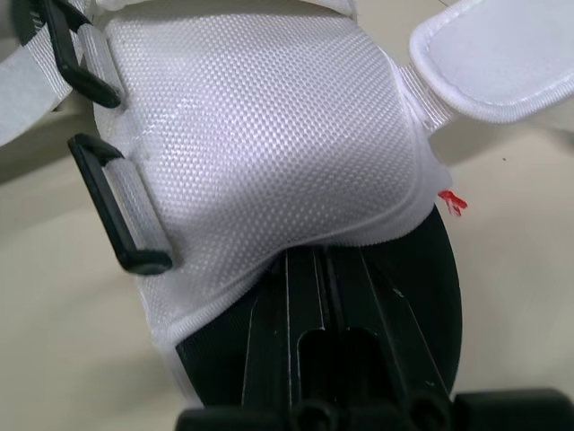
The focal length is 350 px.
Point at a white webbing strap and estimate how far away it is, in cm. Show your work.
Pixel: (437, 114)
Edge pixels: (407, 66), (443, 125)
Size in pixels = sqrt((443 - 407)^2 + (125 - 66)^2) = 69 px
Physical size ≈ 1.8 cm
Distance from the camera = focal length * physical size / size in pixels = 350 * 1.8 / 69 = 9.1 cm
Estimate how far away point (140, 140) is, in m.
0.080
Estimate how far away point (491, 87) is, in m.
0.089
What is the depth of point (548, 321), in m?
0.110
